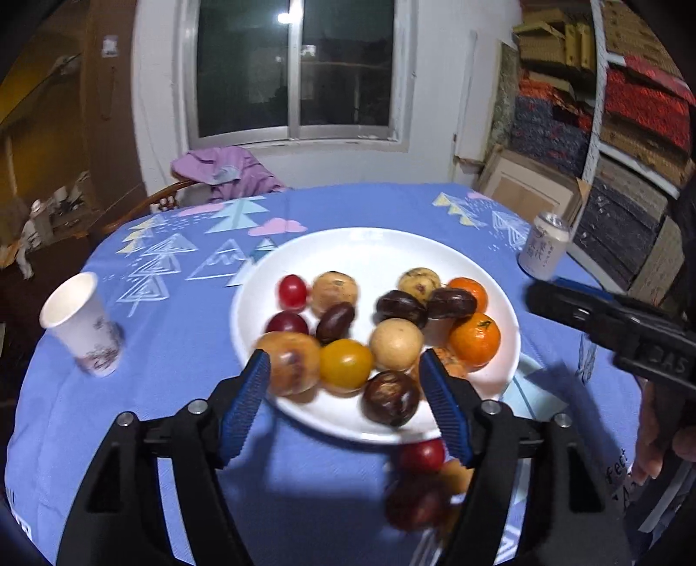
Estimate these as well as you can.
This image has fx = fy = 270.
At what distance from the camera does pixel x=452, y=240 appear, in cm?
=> Approximately 38.7 cm.
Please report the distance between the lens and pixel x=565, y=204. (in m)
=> Approximately 0.823 m.
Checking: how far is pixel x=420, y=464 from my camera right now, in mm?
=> Approximately 131 mm.
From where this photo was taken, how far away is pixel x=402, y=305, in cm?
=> Approximately 20.6 cm.
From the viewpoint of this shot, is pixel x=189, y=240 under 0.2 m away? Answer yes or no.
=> No.
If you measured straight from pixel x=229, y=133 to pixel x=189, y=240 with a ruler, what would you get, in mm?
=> Approximately 1095 mm.
